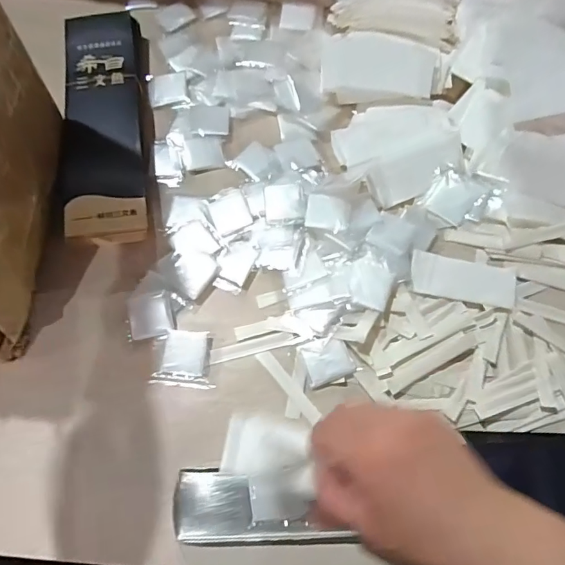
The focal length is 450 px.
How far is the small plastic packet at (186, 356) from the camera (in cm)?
40.9
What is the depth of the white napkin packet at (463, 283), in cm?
43.0
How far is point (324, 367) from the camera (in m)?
0.404
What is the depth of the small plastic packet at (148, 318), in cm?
41.4
